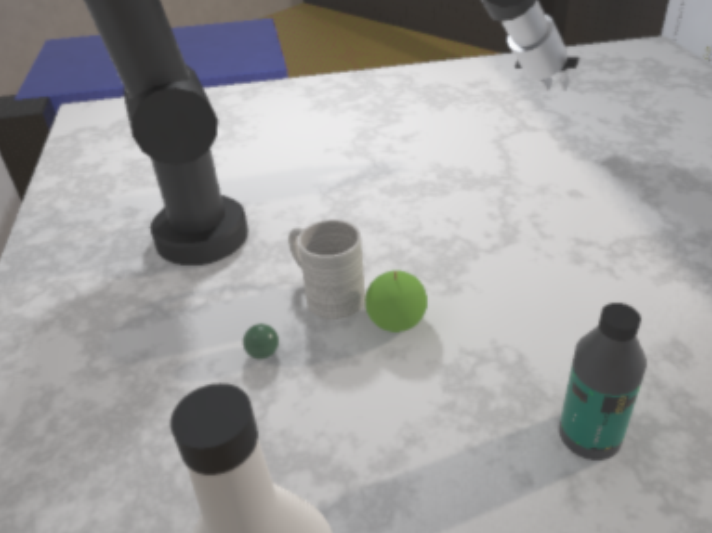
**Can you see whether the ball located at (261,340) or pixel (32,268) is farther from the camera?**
pixel (32,268)

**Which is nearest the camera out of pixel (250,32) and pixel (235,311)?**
pixel (235,311)

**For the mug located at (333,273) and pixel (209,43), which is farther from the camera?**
pixel (209,43)

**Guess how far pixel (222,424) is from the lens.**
0.246 meters

